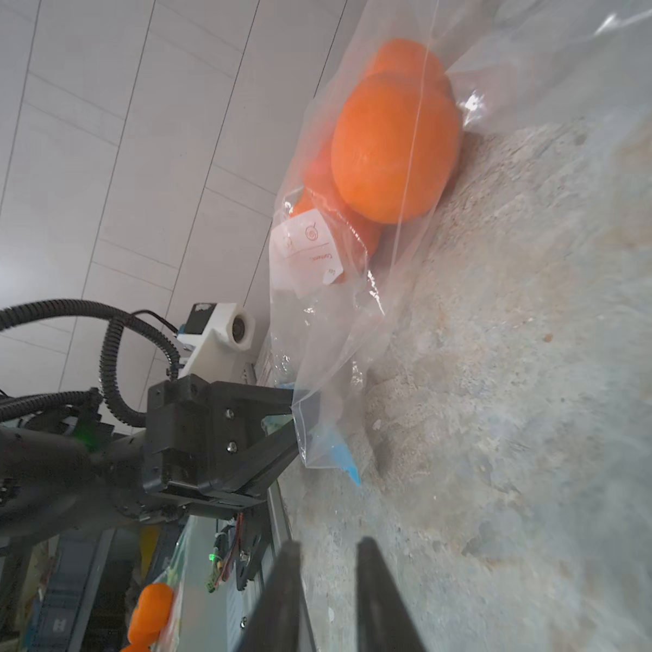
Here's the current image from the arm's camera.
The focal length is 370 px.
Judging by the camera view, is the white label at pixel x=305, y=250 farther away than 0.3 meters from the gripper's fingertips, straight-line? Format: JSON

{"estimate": false}

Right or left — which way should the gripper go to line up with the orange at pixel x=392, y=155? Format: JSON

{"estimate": "right"}

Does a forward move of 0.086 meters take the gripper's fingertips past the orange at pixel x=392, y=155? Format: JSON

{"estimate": false}

